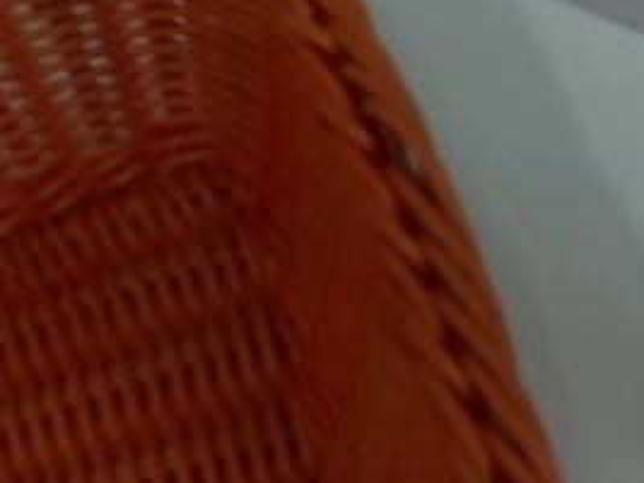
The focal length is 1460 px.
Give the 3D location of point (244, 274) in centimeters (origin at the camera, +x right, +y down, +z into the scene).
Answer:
(-1.9, 0.8, 35.7)

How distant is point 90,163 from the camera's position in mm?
376

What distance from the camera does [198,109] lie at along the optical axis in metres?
0.363

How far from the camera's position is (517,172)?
35.0 centimetres

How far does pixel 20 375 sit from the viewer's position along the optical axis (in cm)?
36.0

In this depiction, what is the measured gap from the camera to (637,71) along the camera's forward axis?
354 millimetres

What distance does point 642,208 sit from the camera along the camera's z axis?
0.336 metres

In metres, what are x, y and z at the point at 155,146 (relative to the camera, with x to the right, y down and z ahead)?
(-0.043, -0.025, 0.375)

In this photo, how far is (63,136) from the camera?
14.53 inches

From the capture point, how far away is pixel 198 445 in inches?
13.22

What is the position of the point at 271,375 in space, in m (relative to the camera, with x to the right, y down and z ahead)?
(-0.012, 0.031, 0.340)

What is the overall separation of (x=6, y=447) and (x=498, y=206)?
0.432 ft

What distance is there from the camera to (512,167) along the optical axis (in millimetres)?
351

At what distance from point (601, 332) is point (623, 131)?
52 mm
